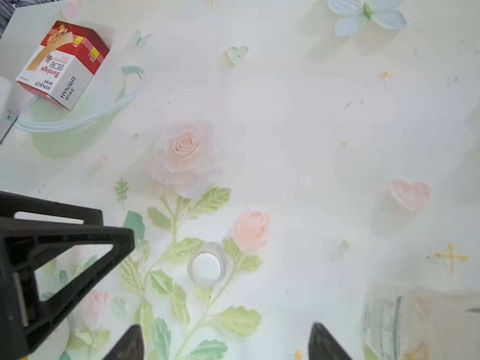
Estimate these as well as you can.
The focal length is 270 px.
- Give me the in-plane correction for aiming the gripper at the bottle seen at (476, 355). I need it in millimeters. Reply in plain English.
- In its own frame, the gripper should go toward the bottle seen at (476, 355) by 100 millimetres right and 18 millimetres down.
- Along the gripper's pointing direction, how far is the fingertip plane from the bottle seen at (476, 355) in millimeters? Reply in plain English.
- The approach depth from the fingertips to the bottle seen at (476, 355) is about 5 millimetres.
